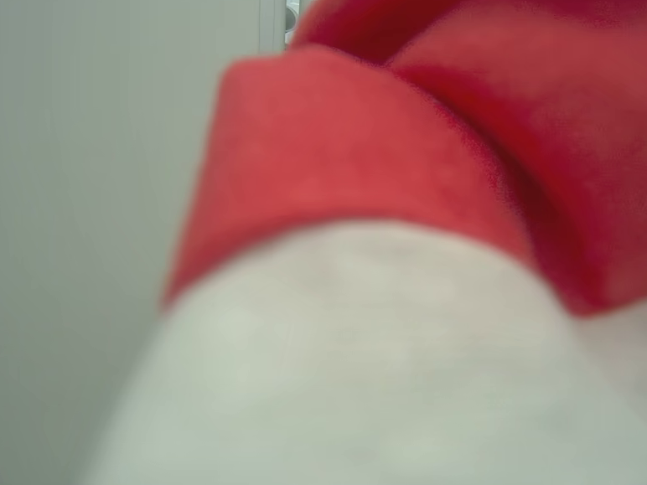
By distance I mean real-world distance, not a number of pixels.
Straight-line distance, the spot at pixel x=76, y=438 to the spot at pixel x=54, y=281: 239 millimeters.
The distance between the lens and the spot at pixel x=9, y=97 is 499 millimeters.
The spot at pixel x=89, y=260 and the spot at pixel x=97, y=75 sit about 227 millimeters from each other.
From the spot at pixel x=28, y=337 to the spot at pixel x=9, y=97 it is 297 millimeters.
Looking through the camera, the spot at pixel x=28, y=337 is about 570 millimeters away.
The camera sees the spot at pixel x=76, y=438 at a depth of 619 millimeters.
